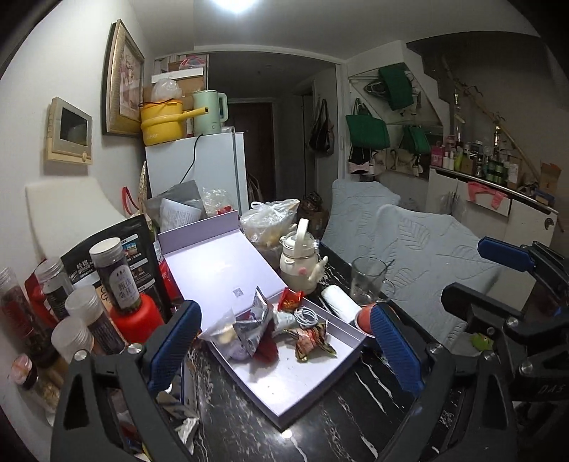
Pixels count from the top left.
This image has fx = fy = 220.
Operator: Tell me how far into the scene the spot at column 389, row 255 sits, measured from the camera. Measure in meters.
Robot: 0.632 m
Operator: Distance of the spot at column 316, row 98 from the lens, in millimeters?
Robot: 2153 mm
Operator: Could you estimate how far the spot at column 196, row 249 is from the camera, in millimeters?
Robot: 511 mm
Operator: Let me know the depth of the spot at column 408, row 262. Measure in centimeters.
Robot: 57.3 cm
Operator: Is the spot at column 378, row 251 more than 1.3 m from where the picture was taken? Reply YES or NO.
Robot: NO
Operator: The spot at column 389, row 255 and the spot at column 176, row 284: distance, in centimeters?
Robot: 60.5 cm
